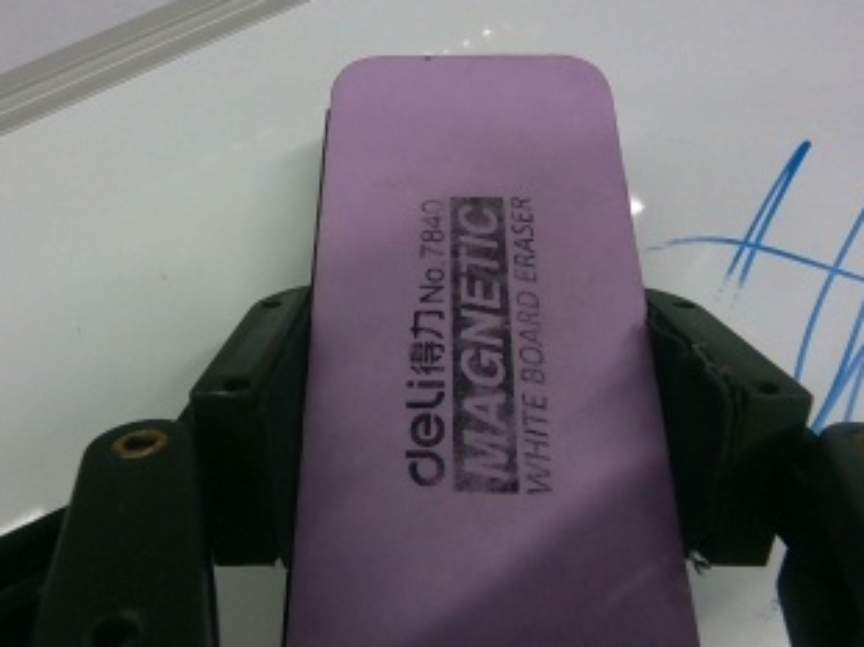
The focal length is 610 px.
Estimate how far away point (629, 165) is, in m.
0.135
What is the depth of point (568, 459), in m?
0.076
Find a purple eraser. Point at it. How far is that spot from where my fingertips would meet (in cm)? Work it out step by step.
Where the fingertips would meet: pixel (465, 354), depth ≈ 11.4 cm
Purple eraser: pixel (490, 534), depth ≈ 7.3 cm
Ahead = object depth - fingertip depth = 7.3 - 11.4 = -4.1 cm
Right of the fingertips ≈ 0.0 cm
Down from the fingertips ≈ 1.9 cm
Total distance = √(ahead² + right² + down²) = √((-4.1)² + 0.0² + 1.9²) = 4.5 cm
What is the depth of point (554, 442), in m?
0.077
